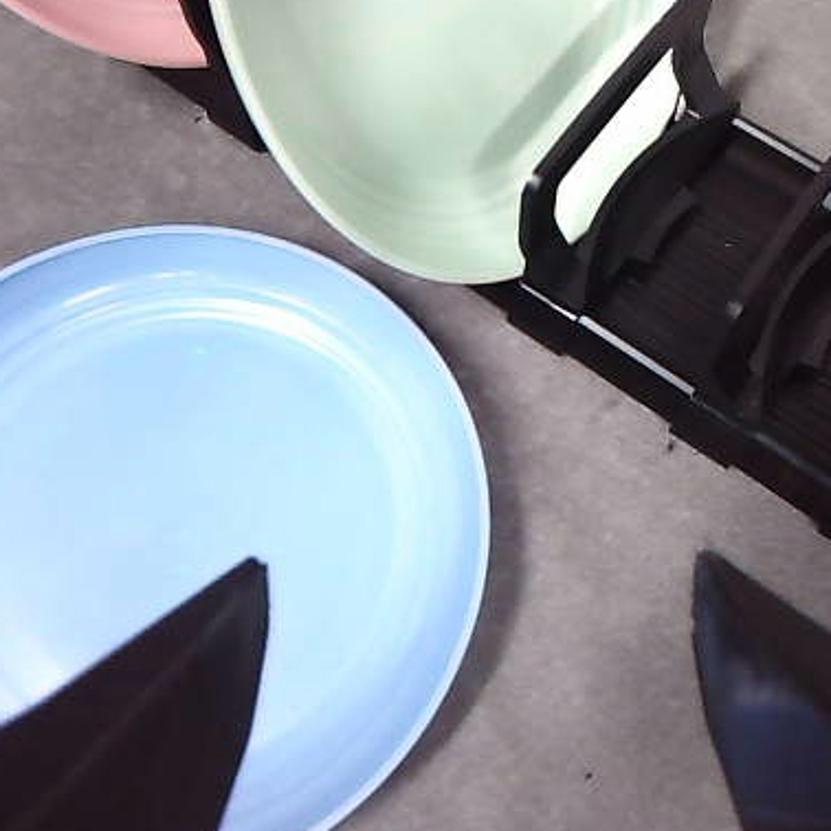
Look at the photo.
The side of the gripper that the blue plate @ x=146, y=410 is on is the left.
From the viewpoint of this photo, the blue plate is 0.327 m away.
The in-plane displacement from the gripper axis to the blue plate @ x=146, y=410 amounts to 0.110 m left and 0.064 m down.
